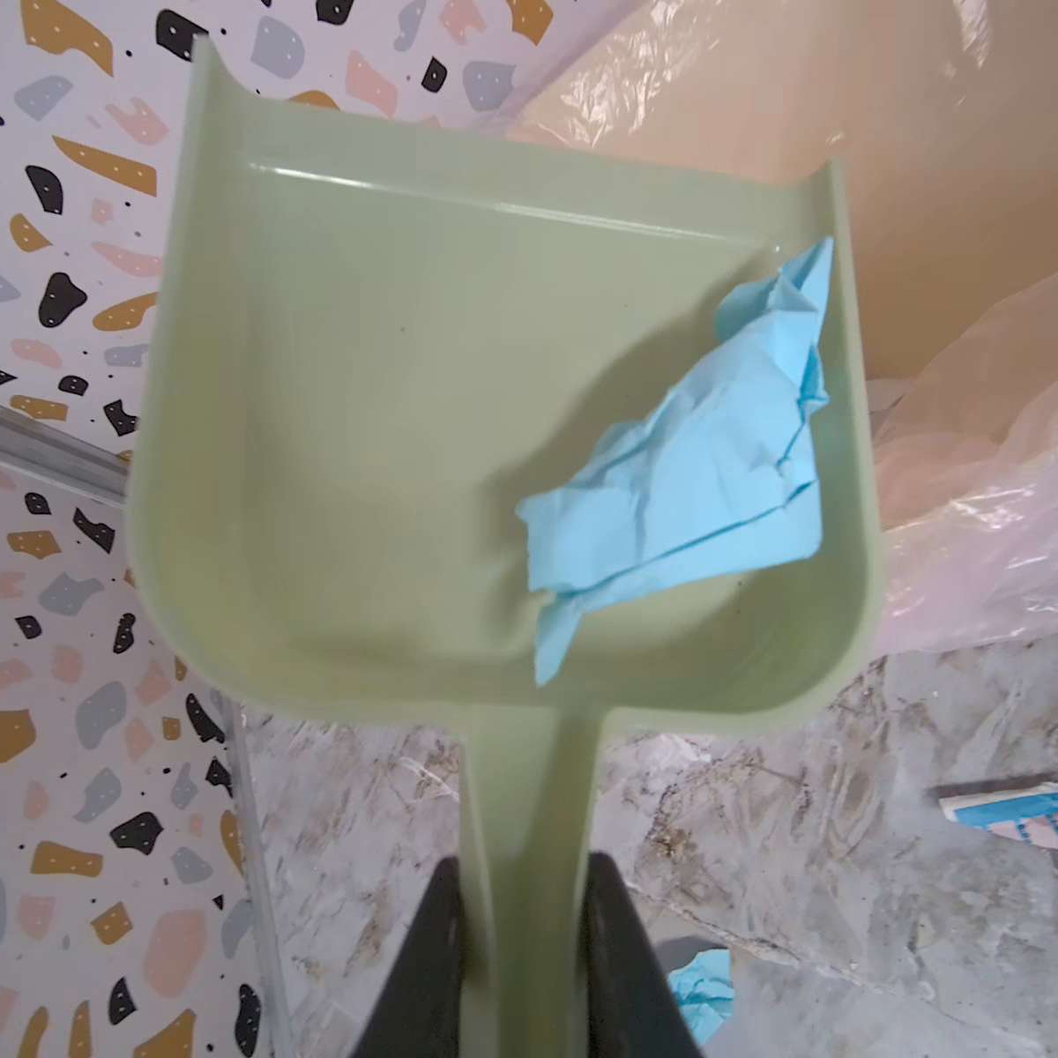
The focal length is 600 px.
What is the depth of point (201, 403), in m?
0.100
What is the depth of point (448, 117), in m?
0.449
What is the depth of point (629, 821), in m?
0.404
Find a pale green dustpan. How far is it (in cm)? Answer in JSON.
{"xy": [432, 299], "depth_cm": 12.1}
